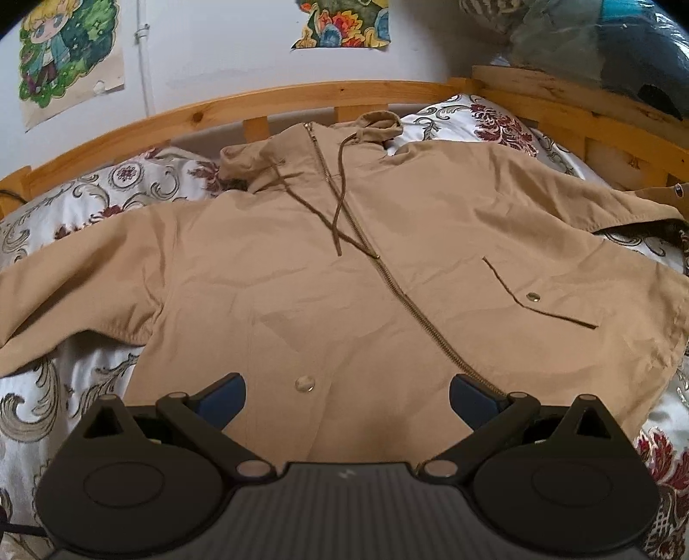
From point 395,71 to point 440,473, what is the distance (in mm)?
803

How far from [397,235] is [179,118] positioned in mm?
444

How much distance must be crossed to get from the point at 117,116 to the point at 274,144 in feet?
1.206

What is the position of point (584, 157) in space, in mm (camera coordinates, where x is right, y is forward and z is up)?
(472, 461, 277)

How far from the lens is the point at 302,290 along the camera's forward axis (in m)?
0.324

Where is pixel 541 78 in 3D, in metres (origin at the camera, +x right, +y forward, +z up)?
(0.419, 0.471, 0.471)

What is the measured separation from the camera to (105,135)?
398mm

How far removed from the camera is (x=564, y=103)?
44.9 cm

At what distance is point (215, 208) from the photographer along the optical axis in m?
0.402

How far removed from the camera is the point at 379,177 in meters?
0.437

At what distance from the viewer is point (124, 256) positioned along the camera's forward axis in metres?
0.299

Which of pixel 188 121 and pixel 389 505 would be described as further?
pixel 188 121

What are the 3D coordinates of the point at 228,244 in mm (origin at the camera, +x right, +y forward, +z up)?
(-145, 367, 64)

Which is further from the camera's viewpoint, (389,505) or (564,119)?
(564,119)

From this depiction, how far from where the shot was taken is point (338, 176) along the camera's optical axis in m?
0.435

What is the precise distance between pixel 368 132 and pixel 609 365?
0.470m

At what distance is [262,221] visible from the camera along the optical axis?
0.392m

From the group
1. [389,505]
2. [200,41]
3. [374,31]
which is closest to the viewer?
[389,505]

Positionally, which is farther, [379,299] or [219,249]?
[219,249]

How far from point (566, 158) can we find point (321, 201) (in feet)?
1.533

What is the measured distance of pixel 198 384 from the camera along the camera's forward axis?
0.226 m

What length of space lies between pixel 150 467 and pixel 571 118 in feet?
2.393

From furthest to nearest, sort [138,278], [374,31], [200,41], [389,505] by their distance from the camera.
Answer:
[374,31] > [200,41] > [138,278] > [389,505]
